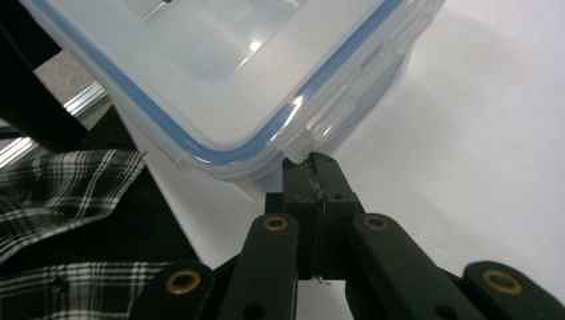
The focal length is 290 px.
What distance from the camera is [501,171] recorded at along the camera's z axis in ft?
0.43

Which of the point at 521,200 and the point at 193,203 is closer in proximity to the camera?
the point at 521,200

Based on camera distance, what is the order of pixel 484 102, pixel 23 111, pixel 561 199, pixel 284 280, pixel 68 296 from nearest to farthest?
1. pixel 284 280
2. pixel 561 199
3. pixel 484 102
4. pixel 68 296
5. pixel 23 111

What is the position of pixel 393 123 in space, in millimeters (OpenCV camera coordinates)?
(58, -19, 151)

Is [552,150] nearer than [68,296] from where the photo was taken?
Yes

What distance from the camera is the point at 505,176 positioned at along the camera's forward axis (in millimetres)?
130

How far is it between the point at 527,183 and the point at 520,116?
34 mm

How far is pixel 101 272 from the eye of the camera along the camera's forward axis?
0.22 meters

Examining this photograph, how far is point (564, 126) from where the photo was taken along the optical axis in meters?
0.13

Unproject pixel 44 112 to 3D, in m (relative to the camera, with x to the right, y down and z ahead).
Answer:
(-0.353, -0.070, 0.428)

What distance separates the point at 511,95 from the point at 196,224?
0.17 meters

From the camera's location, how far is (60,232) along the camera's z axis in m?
0.25

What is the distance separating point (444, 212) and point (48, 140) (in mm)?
549

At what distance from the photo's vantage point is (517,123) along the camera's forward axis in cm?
13.7

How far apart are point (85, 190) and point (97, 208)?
25mm

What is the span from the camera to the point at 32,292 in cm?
21.8

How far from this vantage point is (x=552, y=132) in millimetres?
132

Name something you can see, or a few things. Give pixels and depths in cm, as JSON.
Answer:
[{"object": "sleeve", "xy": [60, 180], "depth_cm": 28.4}]
